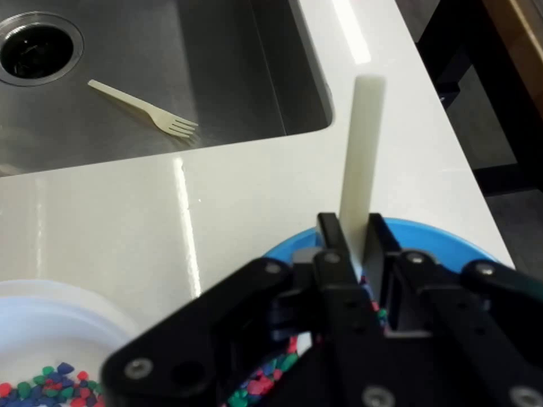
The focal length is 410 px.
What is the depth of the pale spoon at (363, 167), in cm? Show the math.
Physical size: about 1.1 cm
Endpoints: (345, 165), (375, 169)
Size in the image = sqrt((375 - 345)^2 + (169 - 165)^2) = 30 px
Depth = focal length * physical size / size in the image = 410 * 1.1 / 30 = 15.0 cm
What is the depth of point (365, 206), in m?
0.159
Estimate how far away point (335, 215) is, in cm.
16.4
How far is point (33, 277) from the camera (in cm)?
24.5
